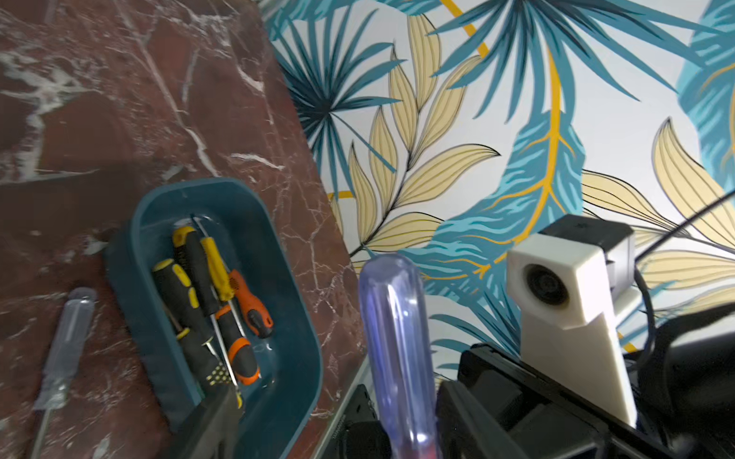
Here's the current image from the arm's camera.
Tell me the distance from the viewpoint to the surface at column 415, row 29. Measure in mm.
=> About 621 mm.
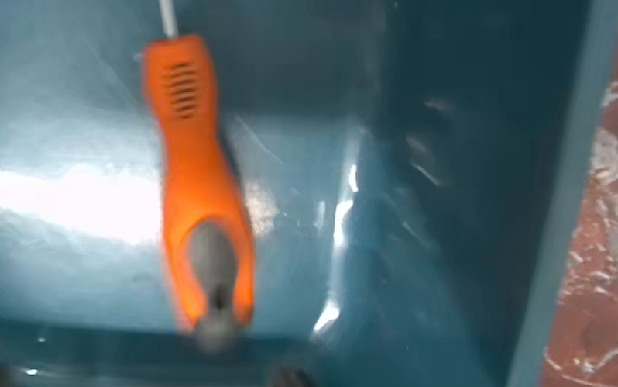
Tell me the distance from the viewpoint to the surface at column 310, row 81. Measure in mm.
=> About 158 mm.
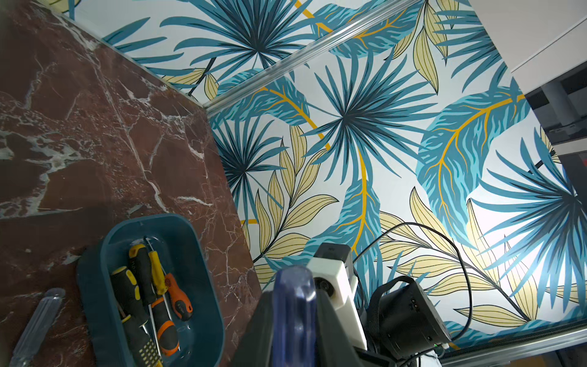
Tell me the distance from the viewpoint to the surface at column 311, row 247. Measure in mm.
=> About 715 mm.
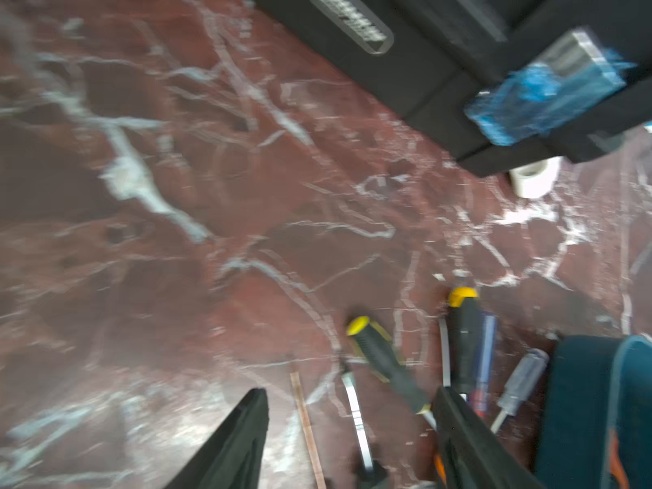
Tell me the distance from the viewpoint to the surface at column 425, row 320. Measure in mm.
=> About 243 mm.
